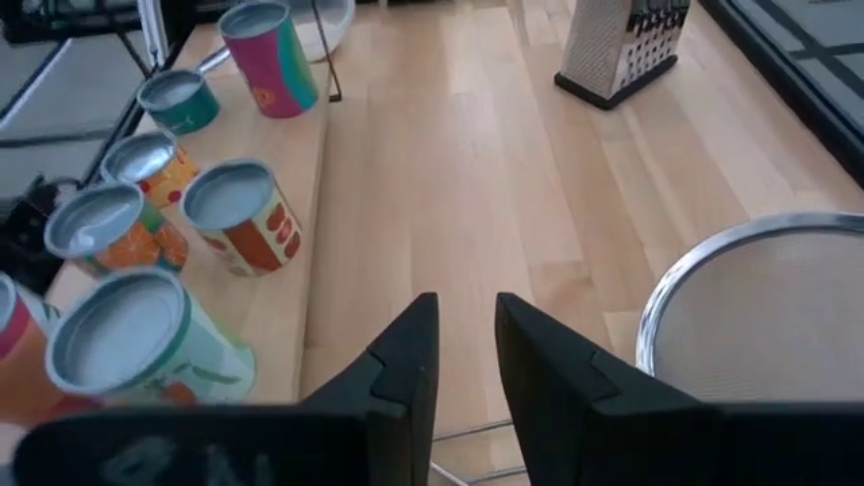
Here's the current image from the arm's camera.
<question>What's the small teal can at (178, 101)'s width (centimeters)? Digits only.</question>
<answer>5.8</answer>
<question>What's the range from the camera to the small teal can at (178, 101) (centimeters)? Digits only.</question>
<answer>41.2</answer>
<question>Let me know the depth of the box grater. Measure in centimeters. Digits only.</question>
<answer>39.4</answer>
